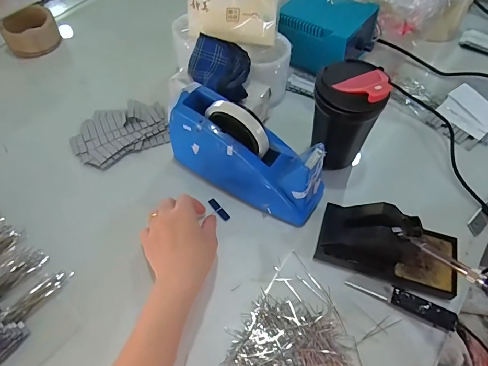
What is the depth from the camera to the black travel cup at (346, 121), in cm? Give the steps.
Edges: (347, 59), (347, 166)
True size parallel to the image plane ≈ 14.0 cm
Apparent size = 166 - 59 = 107 px
Focal length ≈ 350 px
Distance = focal length * true size / apparent size = 350 * 14.0 / 107 = 45.8 cm
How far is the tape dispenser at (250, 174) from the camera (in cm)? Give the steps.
Edges: (169, 116), (323, 192)
True size parallel to the image plane ≈ 22.0 cm
Apparent size = sqrt((323 - 169)^2 + (192 - 116)^2) = 172 px
Distance = focal length * true size / apparent size = 350 * 22.0 / 172 = 44.8 cm
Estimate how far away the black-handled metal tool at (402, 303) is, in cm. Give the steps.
Edges: (349, 277), (456, 324)
True size parallel to the image plane ≈ 13.3 cm
Apparent size = sqrt((456 - 349)^2 + (324 - 277)^2) = 117 px
Distance = focal length * true size / apparent size = 350 * 13.3 / 117 = 39.8 cm
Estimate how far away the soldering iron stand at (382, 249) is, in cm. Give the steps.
Edges: (320, 227), (457, 273)
True size parallel to the image plane ≈ 16.6 cm
Apparent size = sqrt((457 - 320)^2 + (273 - 227)^2) = 145 px
Distance = focal length * true size / apparent size = 350 * 16.6 / 145 = 40.1 cm
